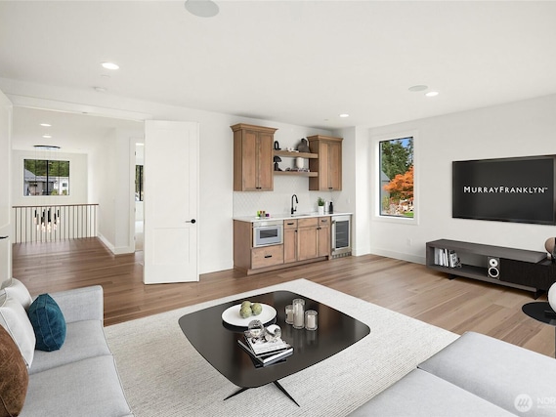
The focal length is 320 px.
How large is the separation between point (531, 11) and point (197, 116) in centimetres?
427

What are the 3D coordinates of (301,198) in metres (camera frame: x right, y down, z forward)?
(0.49, -0.20, 6.56)

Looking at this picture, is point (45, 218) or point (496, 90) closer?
point (496, 90)

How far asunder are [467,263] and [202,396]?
455 cm

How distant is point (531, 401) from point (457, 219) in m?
4.33

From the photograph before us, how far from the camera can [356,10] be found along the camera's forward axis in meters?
2.23

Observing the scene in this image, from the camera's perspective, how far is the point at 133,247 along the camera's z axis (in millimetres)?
7142

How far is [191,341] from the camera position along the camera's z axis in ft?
6.89

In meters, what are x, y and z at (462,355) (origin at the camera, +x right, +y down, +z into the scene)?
(1.01, 0.81, 1.72)

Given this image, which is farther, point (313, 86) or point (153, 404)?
point (313, 86)

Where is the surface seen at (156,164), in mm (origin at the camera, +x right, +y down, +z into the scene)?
(-1732, -631, 4690)

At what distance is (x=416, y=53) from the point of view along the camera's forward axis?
291 centimetres

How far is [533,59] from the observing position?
2984 millimetres

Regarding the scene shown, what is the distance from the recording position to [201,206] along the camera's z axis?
17.2 feet

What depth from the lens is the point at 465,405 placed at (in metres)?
1.29

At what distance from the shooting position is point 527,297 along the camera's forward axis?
394 cm

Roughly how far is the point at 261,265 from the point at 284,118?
102 inches

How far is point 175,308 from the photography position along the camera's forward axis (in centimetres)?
377

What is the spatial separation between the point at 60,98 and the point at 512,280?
6221 mm

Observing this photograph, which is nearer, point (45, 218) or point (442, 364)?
point (442, 364)

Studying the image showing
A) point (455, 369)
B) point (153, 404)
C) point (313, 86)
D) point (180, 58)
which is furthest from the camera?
point (313, 86)

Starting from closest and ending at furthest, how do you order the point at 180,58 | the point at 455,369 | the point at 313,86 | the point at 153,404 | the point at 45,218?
1. the point at 455,369
2. the point at 153,404
3. the point at 180,58
4. the point at 313,86
5. the point at 45,218

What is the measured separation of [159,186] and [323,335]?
347cm
